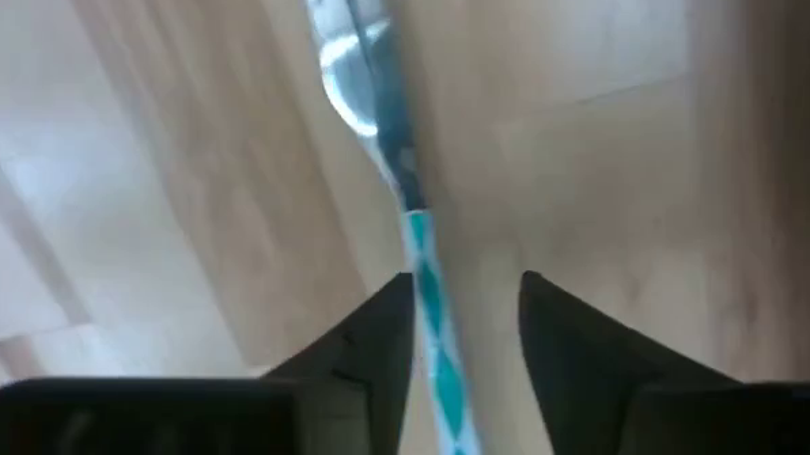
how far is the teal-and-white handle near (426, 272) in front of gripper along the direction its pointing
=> The gripper's remaining advance to be level with the teal-and-white handle near (426, 272) is 1.0 cm.
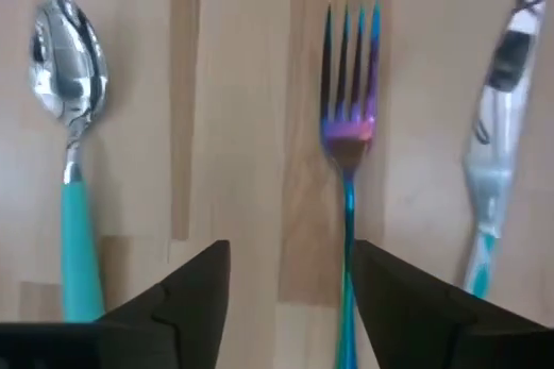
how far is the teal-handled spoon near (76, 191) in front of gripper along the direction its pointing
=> The gripper's remaining advance to be level with the teal-handled spoon near (76, 191) is 5.5 cm.
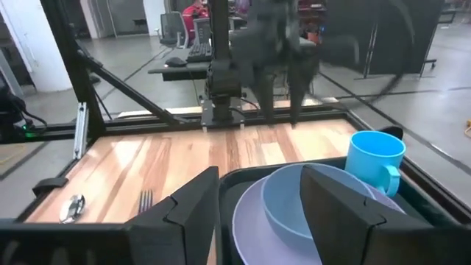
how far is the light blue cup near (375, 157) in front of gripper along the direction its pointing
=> The gripper's remaining advance to be level with the light blue cup near (375, 157) is 25.1 cm.
